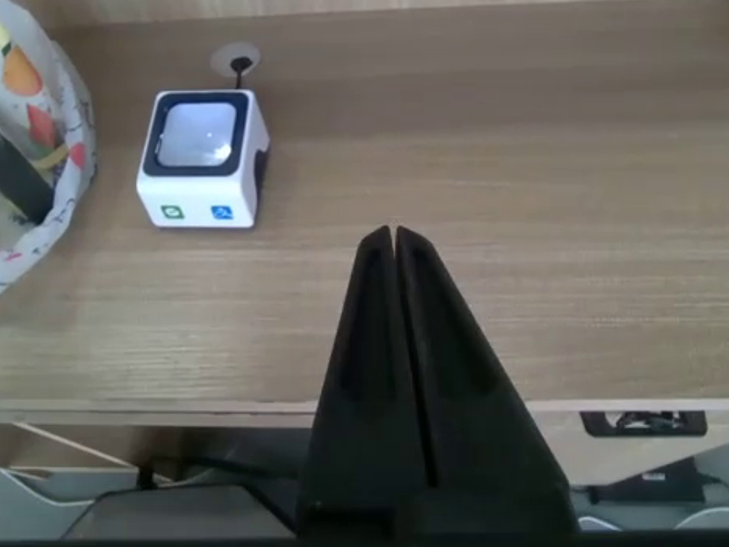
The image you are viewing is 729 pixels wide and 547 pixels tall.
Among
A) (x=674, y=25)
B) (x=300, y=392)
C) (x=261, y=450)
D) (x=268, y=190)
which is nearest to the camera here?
(x=300, y=392)

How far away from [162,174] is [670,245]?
16.82 inches

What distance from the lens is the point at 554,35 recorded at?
1.836 feet

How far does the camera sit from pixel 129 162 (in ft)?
1.566

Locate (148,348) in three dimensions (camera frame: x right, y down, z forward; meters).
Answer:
(-0.166, 0.057, 0.388)

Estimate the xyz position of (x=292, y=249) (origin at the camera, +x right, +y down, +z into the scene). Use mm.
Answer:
(-60, -20, 430)

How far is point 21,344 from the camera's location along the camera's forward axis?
1.282ft

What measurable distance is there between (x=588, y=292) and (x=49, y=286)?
44.0 centimetres

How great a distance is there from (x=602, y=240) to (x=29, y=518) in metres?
1.104

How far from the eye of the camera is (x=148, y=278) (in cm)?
41.8

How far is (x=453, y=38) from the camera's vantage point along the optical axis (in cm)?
55.7

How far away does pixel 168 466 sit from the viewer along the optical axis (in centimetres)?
99.5

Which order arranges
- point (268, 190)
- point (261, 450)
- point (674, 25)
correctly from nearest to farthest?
point (268, 190)
point (674, 25)
point (261, 450)

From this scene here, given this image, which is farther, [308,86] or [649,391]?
[308,86]

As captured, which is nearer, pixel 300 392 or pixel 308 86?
pixel 300 392

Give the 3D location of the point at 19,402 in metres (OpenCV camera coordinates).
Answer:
(-0.256, 0.095, 0.371)

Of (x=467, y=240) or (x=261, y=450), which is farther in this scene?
(x=261, y=450)

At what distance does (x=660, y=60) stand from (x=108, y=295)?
0.586m

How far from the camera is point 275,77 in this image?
529 millimetres

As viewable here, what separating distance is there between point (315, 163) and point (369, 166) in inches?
1.95

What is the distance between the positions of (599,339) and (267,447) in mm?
772

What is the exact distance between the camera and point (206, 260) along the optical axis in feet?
1.395

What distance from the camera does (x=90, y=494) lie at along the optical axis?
978 millimetres
